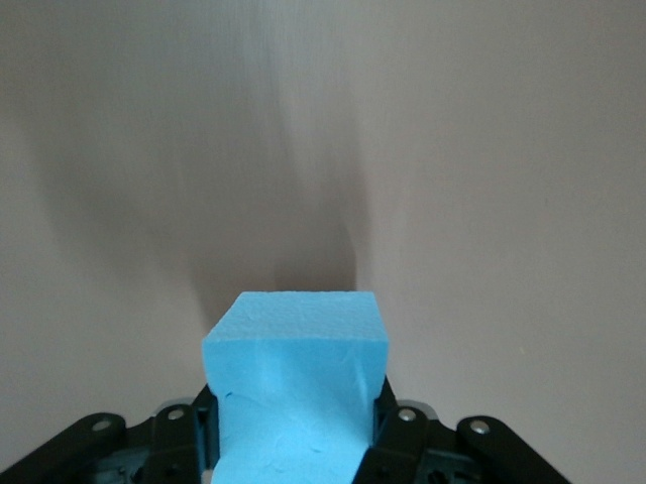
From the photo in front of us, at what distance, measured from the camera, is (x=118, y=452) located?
0.10 metres

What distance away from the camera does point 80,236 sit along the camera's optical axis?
0.18 meters

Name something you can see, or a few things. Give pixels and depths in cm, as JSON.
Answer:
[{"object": "light blue block", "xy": [296, 389], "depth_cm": 12.3}]

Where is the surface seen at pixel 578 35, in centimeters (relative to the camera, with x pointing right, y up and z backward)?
(12.2, 10.2, -18.8)

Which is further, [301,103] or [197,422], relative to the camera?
[301,103]

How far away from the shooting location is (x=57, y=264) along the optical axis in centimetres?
17.8

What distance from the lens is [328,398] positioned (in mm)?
124

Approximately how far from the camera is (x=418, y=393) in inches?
8.44

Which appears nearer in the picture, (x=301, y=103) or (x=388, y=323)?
(x=301, y=103)

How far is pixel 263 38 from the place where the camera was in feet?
0.56

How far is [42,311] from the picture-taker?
181 mm

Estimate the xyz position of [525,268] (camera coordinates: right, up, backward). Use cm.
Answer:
(10.6, -1.2, -20.8)

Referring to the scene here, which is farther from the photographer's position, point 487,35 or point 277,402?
point 487,35

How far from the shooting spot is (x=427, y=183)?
192 millimetres

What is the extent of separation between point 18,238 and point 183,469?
0.489ft

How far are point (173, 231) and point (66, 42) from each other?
89mm

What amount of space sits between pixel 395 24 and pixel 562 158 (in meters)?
0.11

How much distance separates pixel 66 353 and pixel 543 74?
26.8 cm
